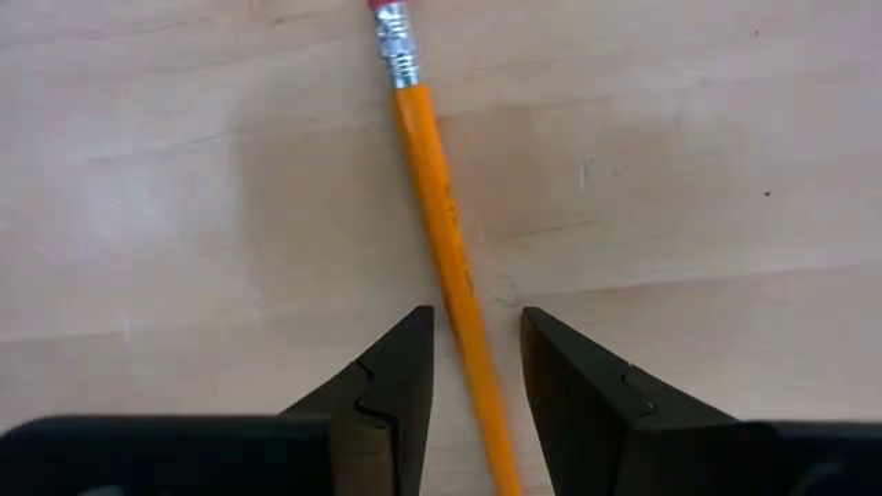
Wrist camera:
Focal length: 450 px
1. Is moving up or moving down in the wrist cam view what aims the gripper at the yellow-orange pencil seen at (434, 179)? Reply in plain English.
That's a move up.
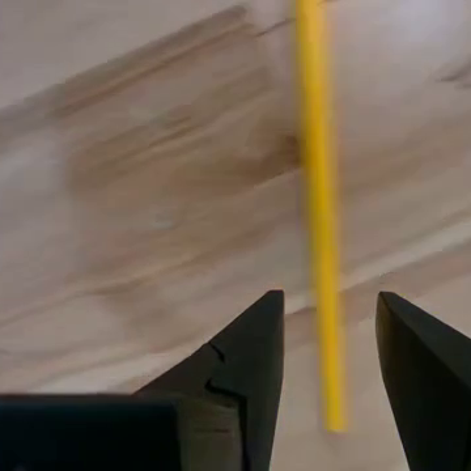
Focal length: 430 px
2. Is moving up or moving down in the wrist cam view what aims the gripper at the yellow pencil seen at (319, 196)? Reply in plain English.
That's a move up.
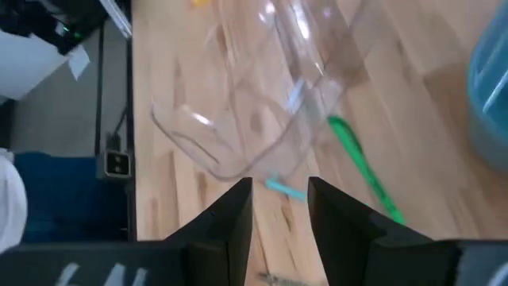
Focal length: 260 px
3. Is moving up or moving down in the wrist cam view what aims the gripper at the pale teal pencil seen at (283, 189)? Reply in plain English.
That's a move down.
